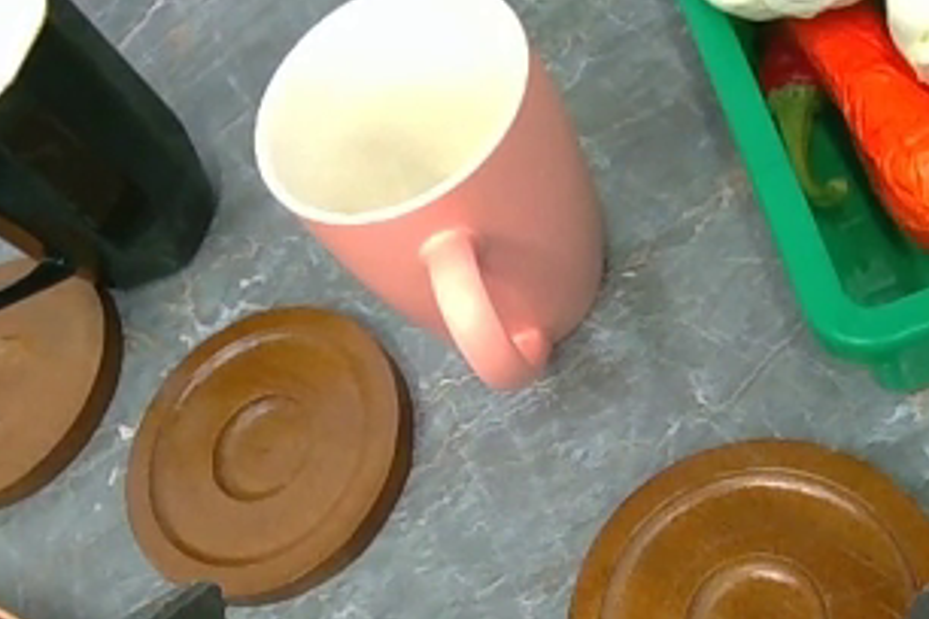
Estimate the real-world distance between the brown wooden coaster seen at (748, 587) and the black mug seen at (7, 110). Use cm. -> 27.5 cm
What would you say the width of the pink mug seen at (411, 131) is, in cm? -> 7.6 cm
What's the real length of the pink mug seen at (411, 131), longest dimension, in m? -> 0.117 m
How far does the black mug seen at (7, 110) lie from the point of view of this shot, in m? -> 0.374 m
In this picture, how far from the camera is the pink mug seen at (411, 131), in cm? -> 36.0 cm
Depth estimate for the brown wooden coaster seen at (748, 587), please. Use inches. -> 13.2 in
